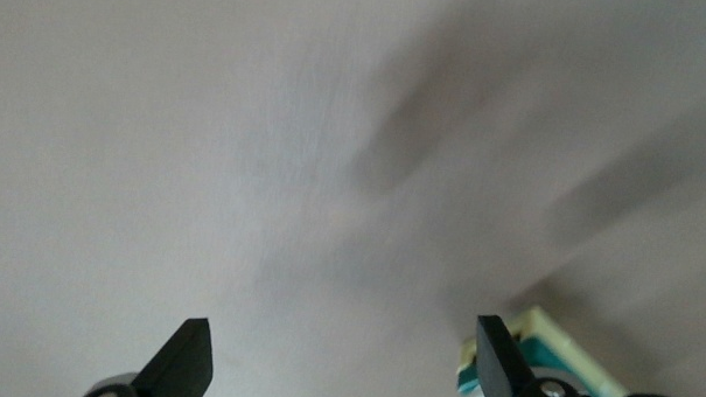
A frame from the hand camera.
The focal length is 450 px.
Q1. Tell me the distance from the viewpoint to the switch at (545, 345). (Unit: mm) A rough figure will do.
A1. 179 millimeters

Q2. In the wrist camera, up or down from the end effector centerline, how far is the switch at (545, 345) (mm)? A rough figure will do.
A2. Down by 16 millimeters

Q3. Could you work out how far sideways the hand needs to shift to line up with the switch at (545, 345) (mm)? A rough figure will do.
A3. Right by 79 millimeters

